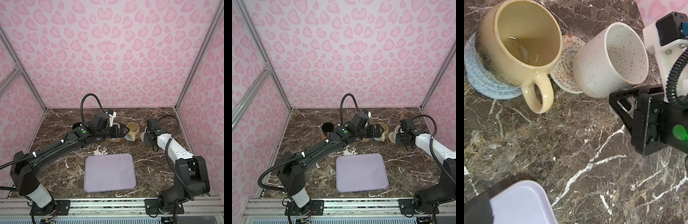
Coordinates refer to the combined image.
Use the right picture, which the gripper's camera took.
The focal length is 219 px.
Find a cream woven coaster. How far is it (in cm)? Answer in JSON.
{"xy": [565, 72], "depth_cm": 38.7}
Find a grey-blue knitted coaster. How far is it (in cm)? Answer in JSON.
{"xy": [481, 83], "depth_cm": 29.8}
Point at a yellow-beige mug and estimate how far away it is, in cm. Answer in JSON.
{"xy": [518, 45], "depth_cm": 34.3}
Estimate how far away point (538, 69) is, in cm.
25.8
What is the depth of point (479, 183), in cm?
27.4
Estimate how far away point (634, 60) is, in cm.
35.5
